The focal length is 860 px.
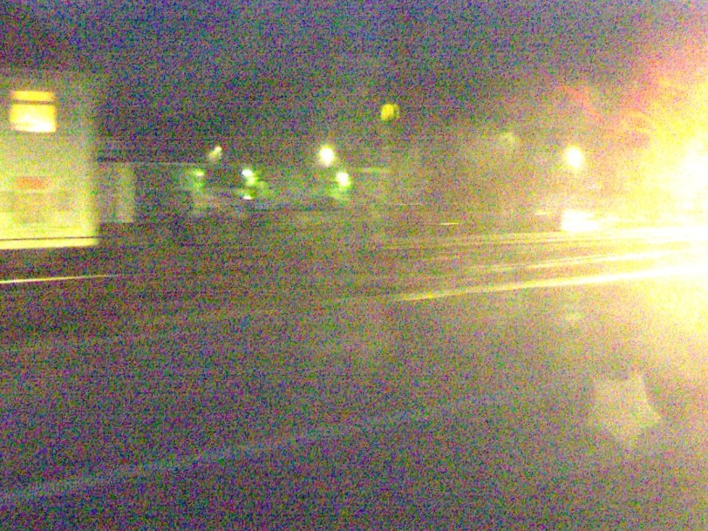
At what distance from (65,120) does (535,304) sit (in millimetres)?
29118

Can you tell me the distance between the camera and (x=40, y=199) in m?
35.5

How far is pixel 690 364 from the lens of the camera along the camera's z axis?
25.0 feet

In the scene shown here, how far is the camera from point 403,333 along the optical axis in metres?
8.30

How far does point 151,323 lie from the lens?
8.72 metres

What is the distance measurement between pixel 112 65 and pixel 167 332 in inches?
1161

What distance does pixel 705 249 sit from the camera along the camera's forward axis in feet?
63.4

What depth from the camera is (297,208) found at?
183 feet

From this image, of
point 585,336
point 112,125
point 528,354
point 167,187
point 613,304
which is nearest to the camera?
point 528,354

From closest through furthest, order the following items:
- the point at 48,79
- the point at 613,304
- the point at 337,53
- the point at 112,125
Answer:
the point at 613,304, the point at 337,53, the point at 48,79, the point at 112,125

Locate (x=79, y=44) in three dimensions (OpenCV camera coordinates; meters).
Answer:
(-11.77, -9.07, 35.39)

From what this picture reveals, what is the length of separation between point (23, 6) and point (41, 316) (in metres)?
30.9

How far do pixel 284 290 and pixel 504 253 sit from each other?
201 inches

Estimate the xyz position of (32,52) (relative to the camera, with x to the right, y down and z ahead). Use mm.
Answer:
(-13315, -8431, 34072)

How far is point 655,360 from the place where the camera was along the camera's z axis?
25.0 ft

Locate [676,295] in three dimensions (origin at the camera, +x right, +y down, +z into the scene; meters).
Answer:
(4.14, 0.35, 11.61)

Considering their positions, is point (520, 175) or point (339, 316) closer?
point (339, 316)

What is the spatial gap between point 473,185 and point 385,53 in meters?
36.4

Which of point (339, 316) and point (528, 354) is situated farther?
point (339, 316)

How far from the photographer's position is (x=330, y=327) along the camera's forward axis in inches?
349

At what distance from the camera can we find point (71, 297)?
9567 millimetres

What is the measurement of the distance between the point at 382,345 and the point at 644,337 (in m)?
2.39

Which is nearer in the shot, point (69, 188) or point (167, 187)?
point (69, 188)
